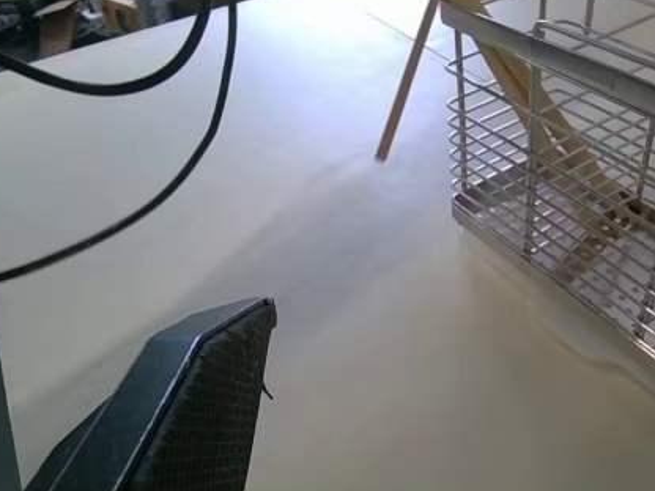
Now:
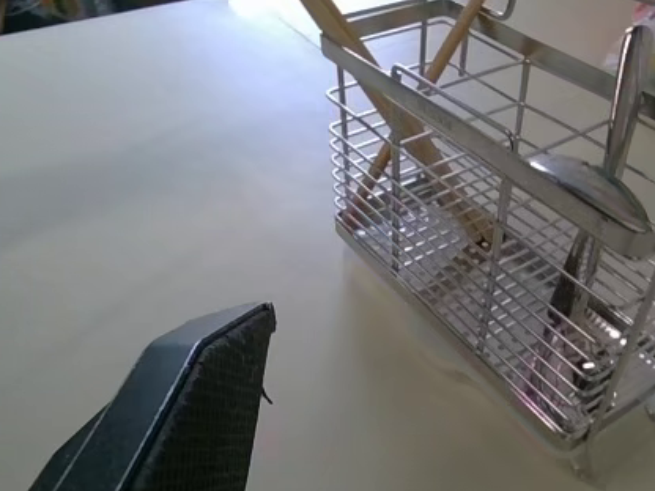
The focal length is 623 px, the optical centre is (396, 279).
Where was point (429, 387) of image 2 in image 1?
[571, 375]
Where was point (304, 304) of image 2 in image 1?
[423, 294]
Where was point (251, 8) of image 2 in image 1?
[322, 1]
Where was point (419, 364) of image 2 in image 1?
[556, 351]
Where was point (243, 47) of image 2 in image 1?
[320, 40]
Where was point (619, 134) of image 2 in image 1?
out of view
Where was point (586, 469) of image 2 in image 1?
out of view
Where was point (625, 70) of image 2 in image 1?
out of view
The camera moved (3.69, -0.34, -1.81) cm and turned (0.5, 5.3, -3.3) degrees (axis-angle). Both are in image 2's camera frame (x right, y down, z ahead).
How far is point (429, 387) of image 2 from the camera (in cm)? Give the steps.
Match in image 1: (571, 375)
Lens distortion: small
Without the rotation = (571, 375) rotated by (-0.5, -5.3, 3.3) degrees = (505, 387)
Shift in x = 505 - 429 = 76 px
Pixels from centre = 505 - 396 = 109 px
Depth = (focal length * move right - pixels from centre * move ahead) / shift = (623 * 3.69 - 109 * (-1.81)) / 76 = (2298.87 - (-197.29)) / 76 = 2496.16 / 76 = 32.8 cm
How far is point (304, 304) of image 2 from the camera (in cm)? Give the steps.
Match in image 1: (423, 294)
Lens distortion: small
Without the rotation = (423, 294) rotated by (-0.5, -5.3, 3.3) degrees = (364, 299)
Shift in x = 364 - 304 = 60 px
Pixels from centre = 364 - 396 = -32 px
Depth = (focal length * move right - pixels from centre * move ahead) / shift = (623 * 3.69 - (-32) * (-1.81)) / 60 = (2298.87 - 57.92) / 60 = 2240.95 / 60 = 37.3 cm
